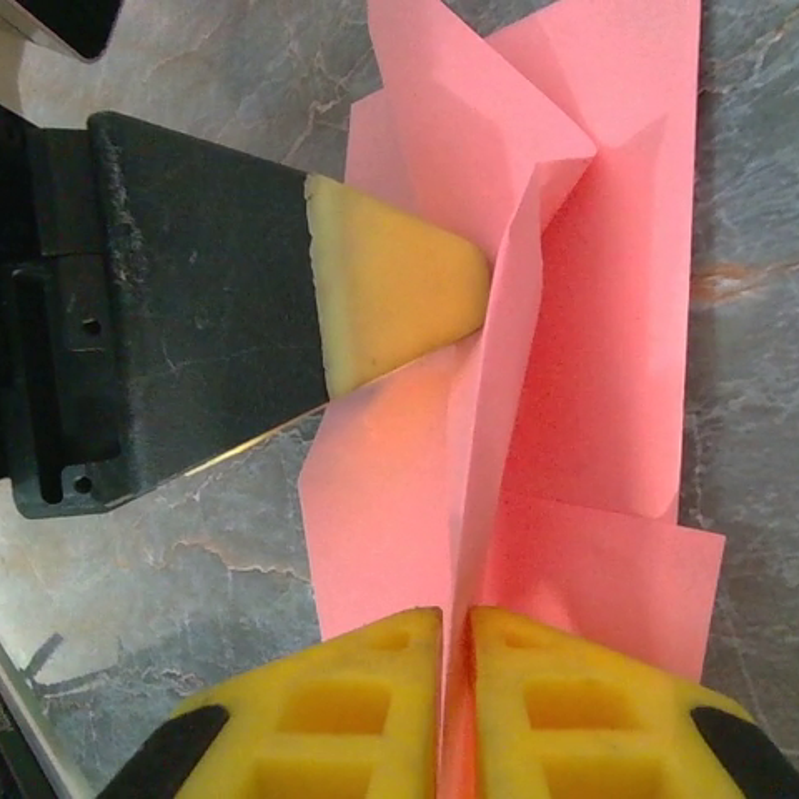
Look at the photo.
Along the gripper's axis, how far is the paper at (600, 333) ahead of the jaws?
The paper at (600, 333): 34 mm.
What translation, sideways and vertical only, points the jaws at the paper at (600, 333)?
Move the gripper 24 mm right and 34 mm up.
